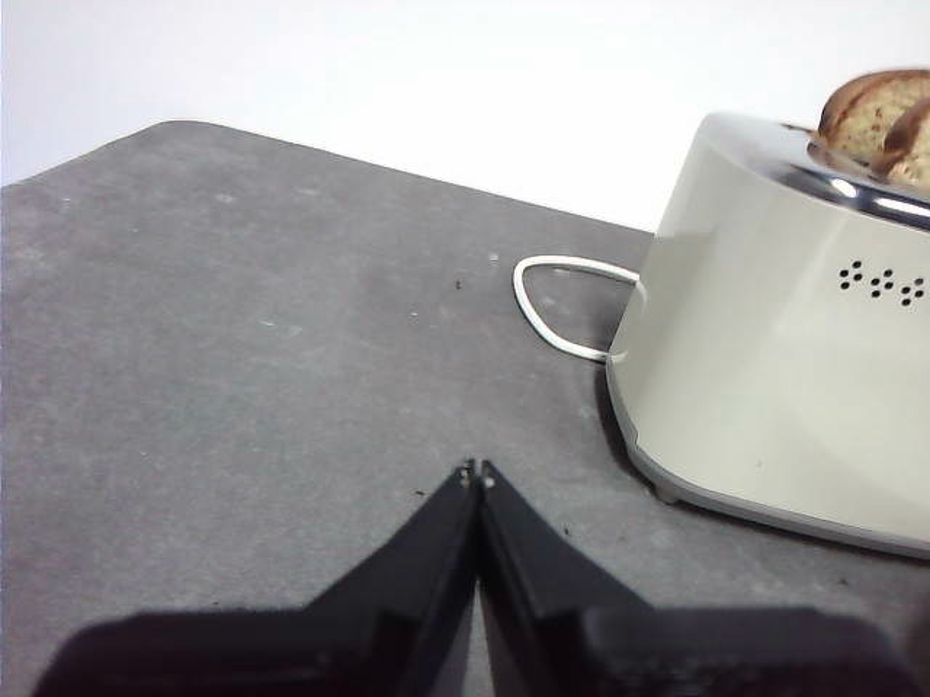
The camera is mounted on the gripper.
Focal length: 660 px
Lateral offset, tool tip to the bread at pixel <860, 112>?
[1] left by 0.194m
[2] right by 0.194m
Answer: [2]
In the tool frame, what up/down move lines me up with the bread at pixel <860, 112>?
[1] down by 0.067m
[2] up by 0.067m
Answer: [2]
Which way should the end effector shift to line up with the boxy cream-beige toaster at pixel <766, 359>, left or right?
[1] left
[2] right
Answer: [2]
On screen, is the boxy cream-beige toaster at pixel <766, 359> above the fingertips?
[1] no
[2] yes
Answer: [2]
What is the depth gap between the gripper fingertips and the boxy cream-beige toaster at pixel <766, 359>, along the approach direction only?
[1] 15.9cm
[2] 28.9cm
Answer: [1]
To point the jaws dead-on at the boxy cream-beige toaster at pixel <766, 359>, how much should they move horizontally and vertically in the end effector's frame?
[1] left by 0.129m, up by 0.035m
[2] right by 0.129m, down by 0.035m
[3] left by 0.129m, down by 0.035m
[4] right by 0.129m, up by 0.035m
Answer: [2]
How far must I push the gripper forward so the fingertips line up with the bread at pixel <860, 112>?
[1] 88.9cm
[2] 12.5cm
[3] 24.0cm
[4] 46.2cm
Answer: [3]
